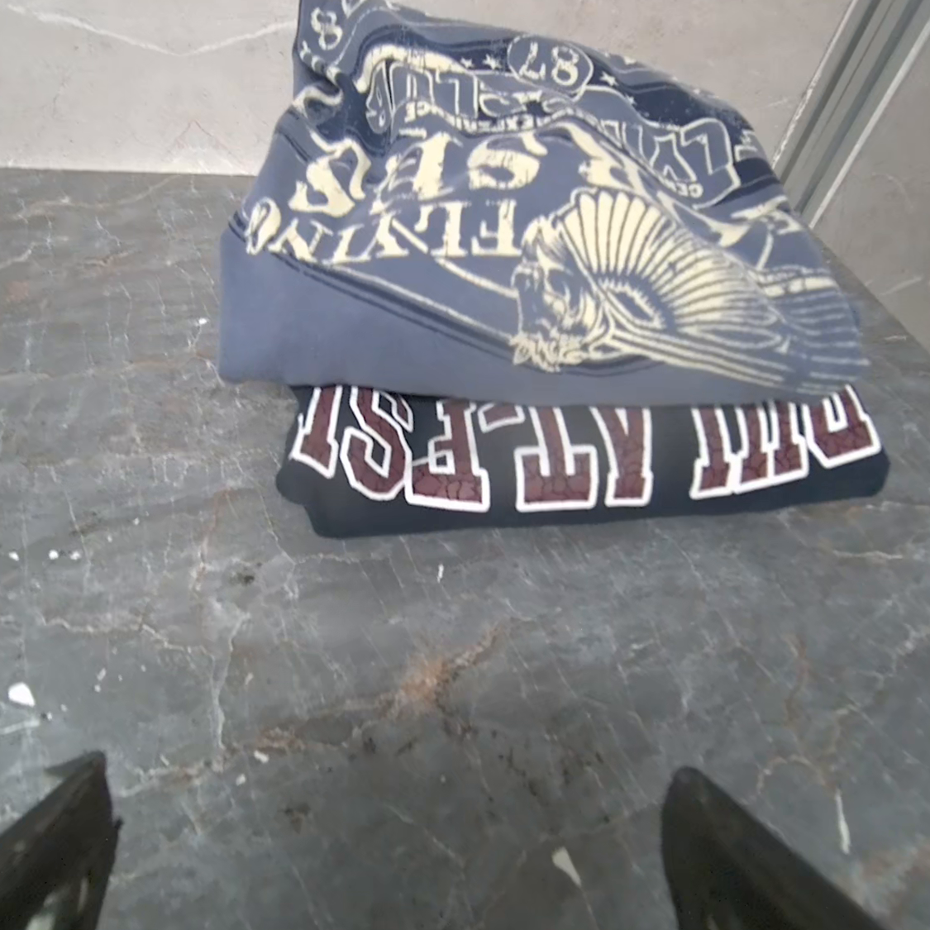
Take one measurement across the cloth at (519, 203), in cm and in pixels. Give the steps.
True size: about 18.2 cm
Opposite edges: (254, 182), (805, 226)
Size in pixels = sqrt((805 - 254)^2 + (226 - 182)^2) = 553 px
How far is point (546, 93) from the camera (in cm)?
22.4
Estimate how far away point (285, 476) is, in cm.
18.1
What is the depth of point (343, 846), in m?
0.146
